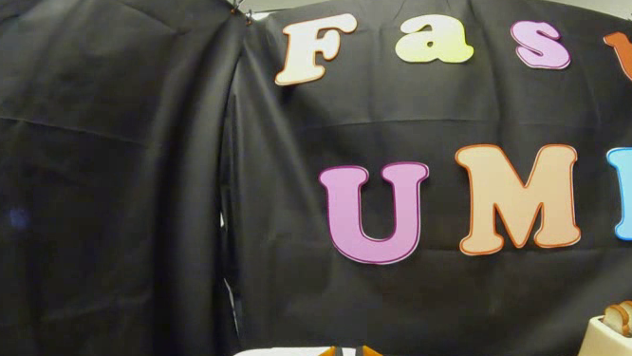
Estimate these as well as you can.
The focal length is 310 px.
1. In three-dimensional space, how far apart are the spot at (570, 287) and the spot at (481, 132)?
51.7 cm.
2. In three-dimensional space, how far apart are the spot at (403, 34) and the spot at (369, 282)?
82.7 cm.
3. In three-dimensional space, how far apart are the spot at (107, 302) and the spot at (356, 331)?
62.3 cm.
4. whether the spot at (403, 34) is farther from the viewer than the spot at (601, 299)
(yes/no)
Yes.
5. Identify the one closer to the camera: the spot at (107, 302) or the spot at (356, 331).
The spot at (107, 302).
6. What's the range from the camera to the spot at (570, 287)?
51.7 cm.
